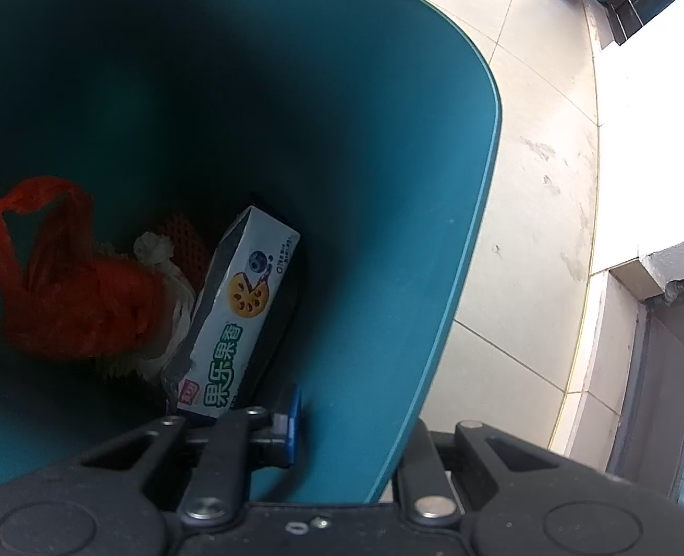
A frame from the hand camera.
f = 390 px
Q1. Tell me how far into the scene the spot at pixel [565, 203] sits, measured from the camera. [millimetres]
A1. roughly 532 mm

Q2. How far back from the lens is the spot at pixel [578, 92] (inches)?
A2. roughly 26.3 in

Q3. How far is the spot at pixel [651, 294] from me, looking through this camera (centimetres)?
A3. roughly 44.9 cm

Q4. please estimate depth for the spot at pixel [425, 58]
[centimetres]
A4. roughly 13.0 cm

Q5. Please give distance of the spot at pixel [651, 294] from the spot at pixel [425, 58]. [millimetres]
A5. roughly 549 mm

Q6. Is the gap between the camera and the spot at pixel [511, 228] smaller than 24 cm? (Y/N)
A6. N

